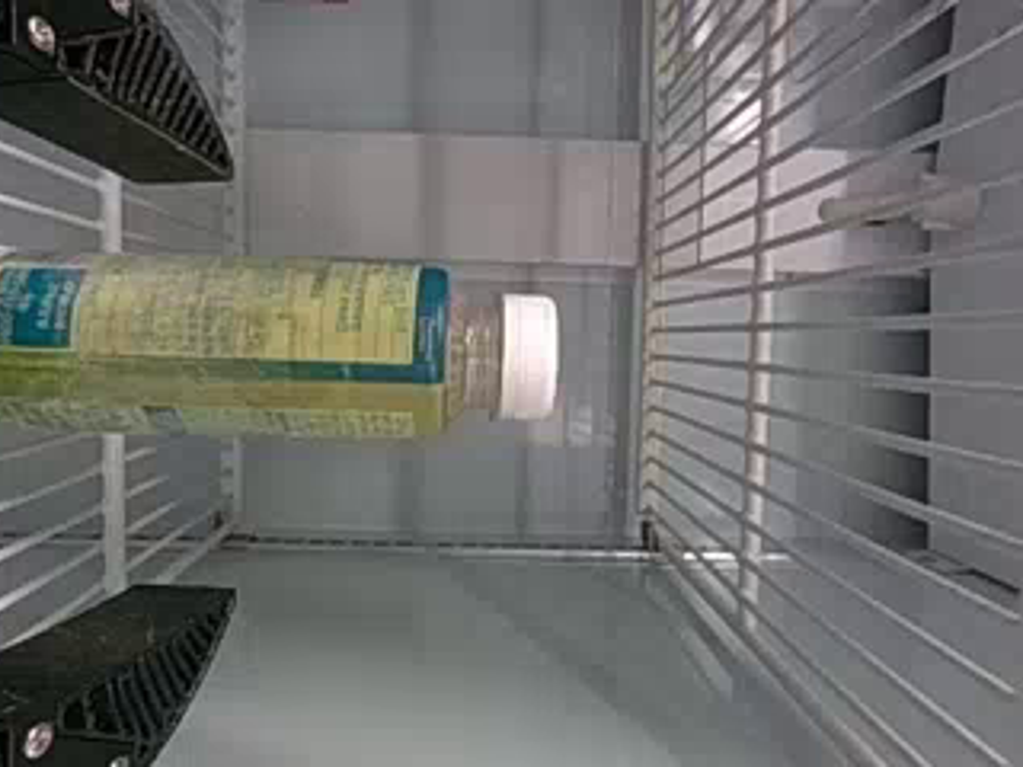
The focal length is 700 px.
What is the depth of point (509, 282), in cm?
48.4
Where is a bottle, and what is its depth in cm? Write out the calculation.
Location: (139, 343)
Edges: (242, 432), (246, 259)
Size in pixels = √((246 − 242)² + (432 − 259)²) = 173 px
Real size ≈ 5.2 cm
Depth = focal length × real size ÷ size in pixels = 700 × 5.2 ÷ 173 = 21.0 cm
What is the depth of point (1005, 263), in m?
0.41
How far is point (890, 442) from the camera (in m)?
0.20
